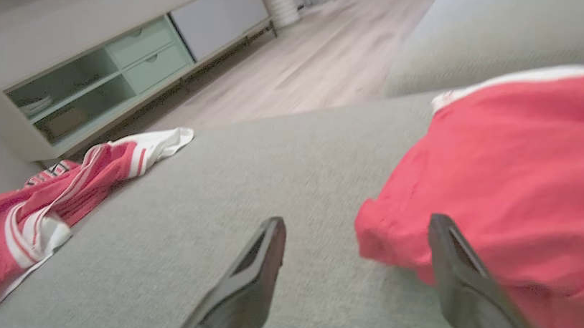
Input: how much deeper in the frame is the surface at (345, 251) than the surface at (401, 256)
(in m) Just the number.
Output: 0.062
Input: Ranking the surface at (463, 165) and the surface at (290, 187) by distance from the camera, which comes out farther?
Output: surface at (290, 187)
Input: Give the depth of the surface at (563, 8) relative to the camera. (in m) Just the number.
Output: 0.440
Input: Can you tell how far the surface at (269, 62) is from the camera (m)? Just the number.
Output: 2.525
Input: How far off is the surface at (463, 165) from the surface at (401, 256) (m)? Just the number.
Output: 0.057
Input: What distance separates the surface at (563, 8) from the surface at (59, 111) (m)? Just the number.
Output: 2.380
